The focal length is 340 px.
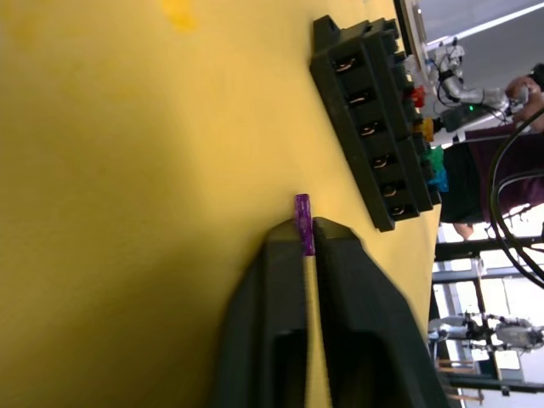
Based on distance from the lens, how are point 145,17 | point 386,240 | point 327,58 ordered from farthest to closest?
point 386,240, point 327,58, point 145,17

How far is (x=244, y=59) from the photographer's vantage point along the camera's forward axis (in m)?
0.099

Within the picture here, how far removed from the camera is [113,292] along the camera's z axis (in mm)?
54

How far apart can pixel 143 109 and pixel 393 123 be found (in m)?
0.114

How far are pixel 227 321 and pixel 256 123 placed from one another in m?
0.056

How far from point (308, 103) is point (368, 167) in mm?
44

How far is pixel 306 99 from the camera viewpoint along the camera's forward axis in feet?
0.433

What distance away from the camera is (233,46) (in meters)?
0.095

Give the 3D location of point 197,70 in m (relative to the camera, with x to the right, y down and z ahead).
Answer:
(-0.018, -0.032, 0.080)

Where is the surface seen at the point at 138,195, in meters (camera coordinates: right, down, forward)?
(-0.024, -0.001, 0.060)

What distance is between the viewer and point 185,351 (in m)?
0.063

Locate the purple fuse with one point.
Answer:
(303, 224)

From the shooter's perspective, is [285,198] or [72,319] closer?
[72,319]

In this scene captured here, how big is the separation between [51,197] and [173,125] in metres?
0.030

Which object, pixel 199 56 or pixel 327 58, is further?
pixel 327 58

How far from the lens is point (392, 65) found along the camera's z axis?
5.35 inches

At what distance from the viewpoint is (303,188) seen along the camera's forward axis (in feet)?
0.376

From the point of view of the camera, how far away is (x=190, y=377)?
0.063 meters
